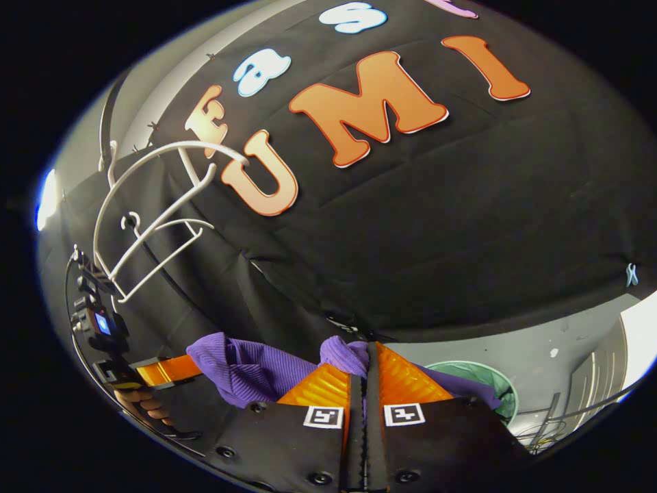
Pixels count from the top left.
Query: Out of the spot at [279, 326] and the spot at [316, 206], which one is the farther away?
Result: The spot at [279, 326] is further.
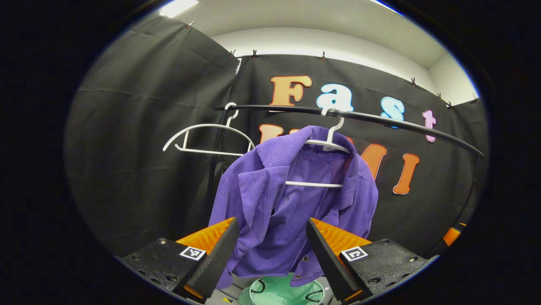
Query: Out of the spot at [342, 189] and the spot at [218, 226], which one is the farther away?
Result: The spot at [342, 189] is further.
